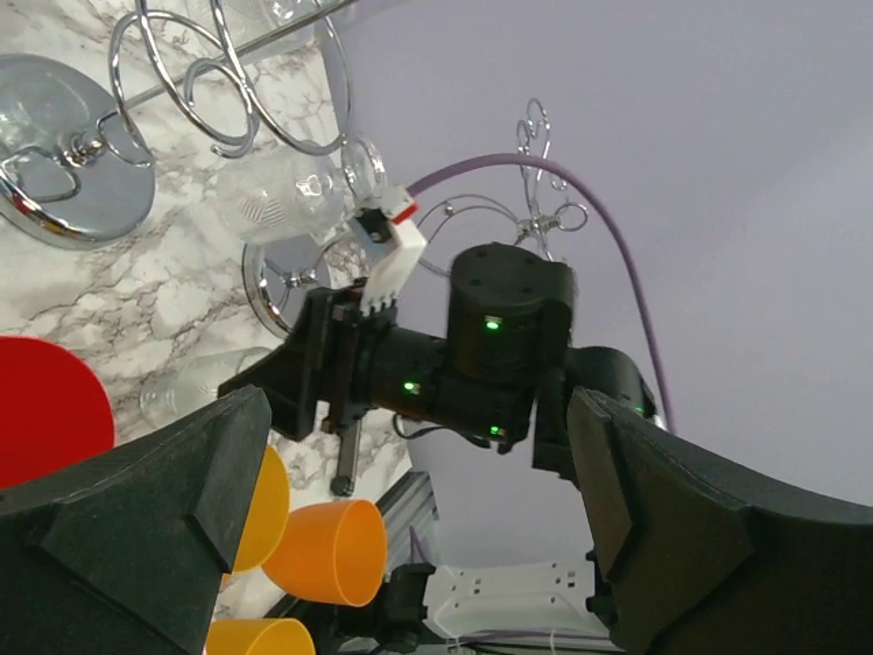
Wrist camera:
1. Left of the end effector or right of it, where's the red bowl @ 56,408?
That's left.
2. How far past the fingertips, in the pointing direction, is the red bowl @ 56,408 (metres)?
0.049 m along the approach axis.
